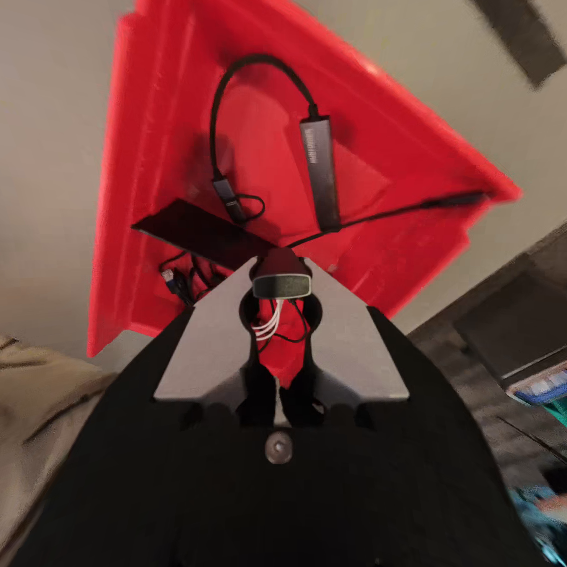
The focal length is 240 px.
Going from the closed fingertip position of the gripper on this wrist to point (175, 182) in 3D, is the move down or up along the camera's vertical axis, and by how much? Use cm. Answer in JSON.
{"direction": "up", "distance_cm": 7.4}

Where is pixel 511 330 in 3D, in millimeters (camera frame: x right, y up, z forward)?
(962, -198, 1004)

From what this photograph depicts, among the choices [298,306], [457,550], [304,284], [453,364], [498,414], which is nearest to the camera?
[457,550]

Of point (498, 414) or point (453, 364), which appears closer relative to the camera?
point (453, 364)

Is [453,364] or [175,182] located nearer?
[175,182]

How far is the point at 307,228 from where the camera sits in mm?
255

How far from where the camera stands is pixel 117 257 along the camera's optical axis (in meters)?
0.18

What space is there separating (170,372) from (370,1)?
0.26 meters

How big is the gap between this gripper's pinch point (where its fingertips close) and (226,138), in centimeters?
13.5

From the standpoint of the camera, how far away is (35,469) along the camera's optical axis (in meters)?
0.37

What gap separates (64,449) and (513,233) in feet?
2.39

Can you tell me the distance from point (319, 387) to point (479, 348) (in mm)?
1353

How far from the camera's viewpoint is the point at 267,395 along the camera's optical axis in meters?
0.16

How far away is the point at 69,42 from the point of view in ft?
0.58

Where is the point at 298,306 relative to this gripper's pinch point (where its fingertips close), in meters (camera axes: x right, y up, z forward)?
(0.019, -0.045, 0.150)

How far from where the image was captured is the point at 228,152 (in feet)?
0.70

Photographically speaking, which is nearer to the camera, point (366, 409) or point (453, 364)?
point (366, 409)

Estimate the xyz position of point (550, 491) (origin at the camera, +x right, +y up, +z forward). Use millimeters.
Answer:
(3007, -2341, 2681)

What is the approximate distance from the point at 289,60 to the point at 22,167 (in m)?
0.26

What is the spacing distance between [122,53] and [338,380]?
0.526 ft

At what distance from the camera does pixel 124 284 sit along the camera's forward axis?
21.6 cm

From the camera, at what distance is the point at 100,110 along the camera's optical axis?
19.9 centimetres

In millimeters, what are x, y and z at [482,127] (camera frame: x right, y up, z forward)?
(171, 134, 204)

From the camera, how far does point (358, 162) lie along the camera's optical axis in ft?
0.72

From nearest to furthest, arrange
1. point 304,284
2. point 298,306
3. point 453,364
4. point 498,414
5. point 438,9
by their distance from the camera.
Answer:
1. point 304,284
2. point 438,9
3. point 298,306
4. point 453,364
5. point 498,414

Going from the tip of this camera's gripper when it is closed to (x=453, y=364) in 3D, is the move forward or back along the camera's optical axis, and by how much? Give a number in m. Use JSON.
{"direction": "forward", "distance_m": 1.270}

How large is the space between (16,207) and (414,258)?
385 mm
